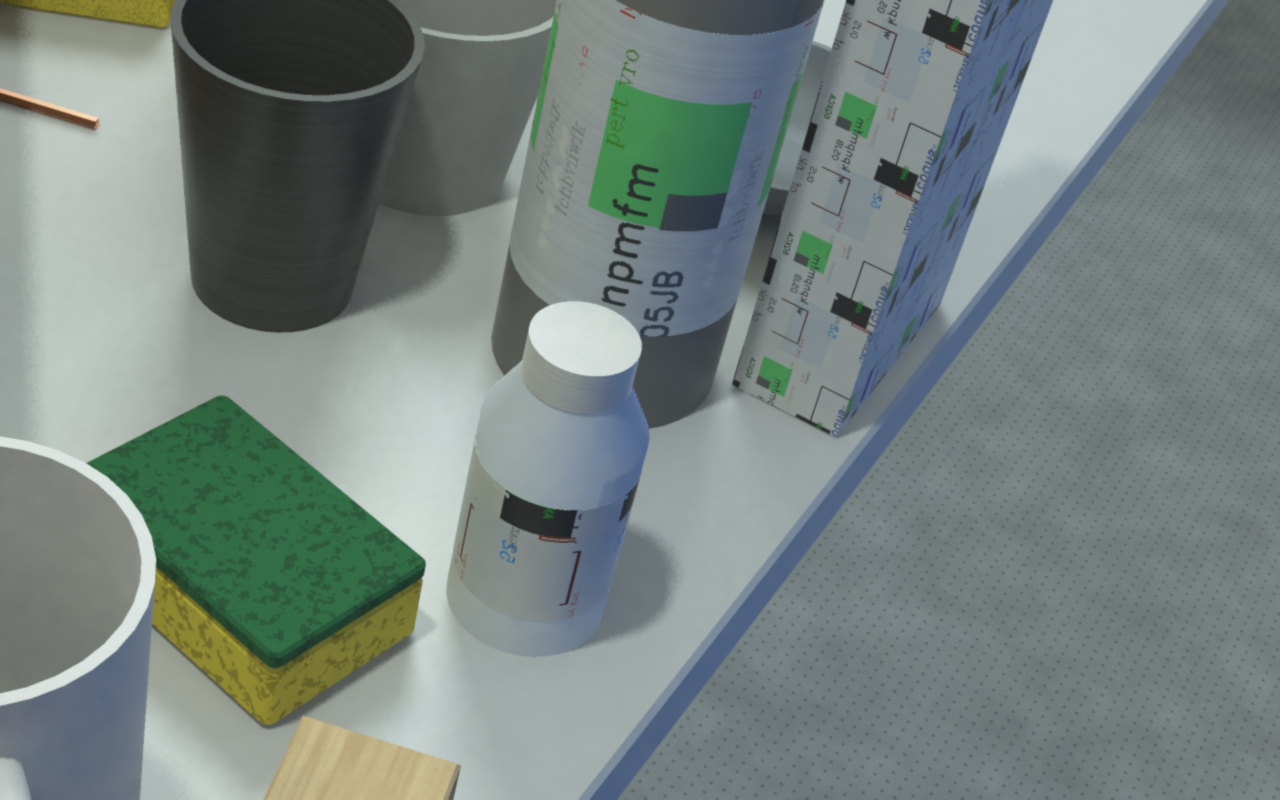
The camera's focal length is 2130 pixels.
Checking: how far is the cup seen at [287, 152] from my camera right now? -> 630 mm
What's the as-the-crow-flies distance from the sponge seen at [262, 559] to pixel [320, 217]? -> 128 mm
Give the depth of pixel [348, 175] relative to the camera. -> 646 mm
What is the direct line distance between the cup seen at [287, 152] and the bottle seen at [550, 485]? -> 143 mm
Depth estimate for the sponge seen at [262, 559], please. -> 572 mm
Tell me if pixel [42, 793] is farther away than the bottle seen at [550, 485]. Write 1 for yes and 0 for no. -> 0
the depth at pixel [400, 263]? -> 727 mm
